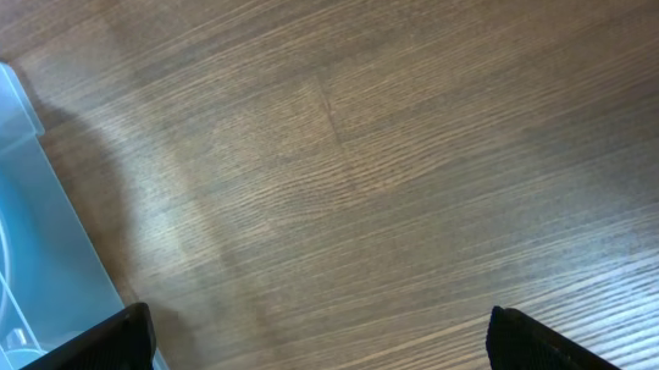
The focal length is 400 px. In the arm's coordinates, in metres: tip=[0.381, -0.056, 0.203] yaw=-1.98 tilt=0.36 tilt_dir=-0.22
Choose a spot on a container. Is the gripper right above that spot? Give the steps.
Container: at (29, 290)
Spot straight below the gripper: (351, 203)
Error right in the image ≈ -0.214 m
Error up in the image ≈ -0.056 m
Image right, in the arm's axes = (cos(yaw), sin(yaw)) = (cos(-1.98), sin(-1.98)) = (-0.398, -0.917)
Image up, in the arm's axes = (-sin(yaw), cos(yaw)) = (0.917, -0.398)
Move = error right × image right + error up × image up = -0.214 × (-0.398, -0.917) + (-0.056) × (0.917, -0.398) = (0.034, 0.219) m
New position = tip + move = (0.381, -0.056) + (0.034, 0.219) = (0.415, 0.163) m
Distance to move = √(0.034² + 0.219²) = 0.222 m
Lined up (within 0.02 m)? 0.222 ≥ 0.02, so no
